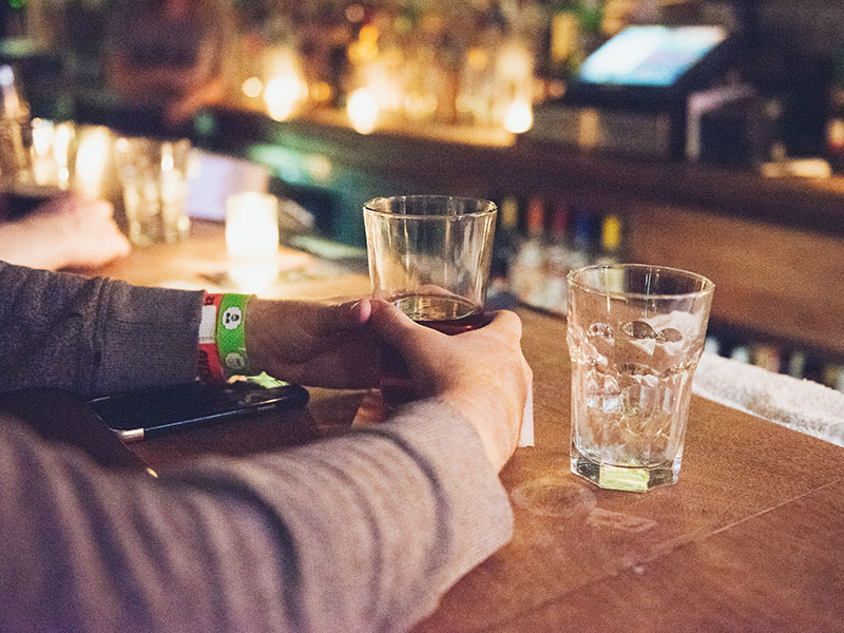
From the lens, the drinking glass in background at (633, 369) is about 30.3 in away.
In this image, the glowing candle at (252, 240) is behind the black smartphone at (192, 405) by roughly 16.1 in.
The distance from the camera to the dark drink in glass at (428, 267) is 32.5 in.
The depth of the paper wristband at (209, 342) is 35.7 in.
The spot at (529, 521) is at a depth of 28.4 in.
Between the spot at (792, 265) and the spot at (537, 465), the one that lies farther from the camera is the spot at (792, 265).
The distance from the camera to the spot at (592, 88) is 73.6 in.
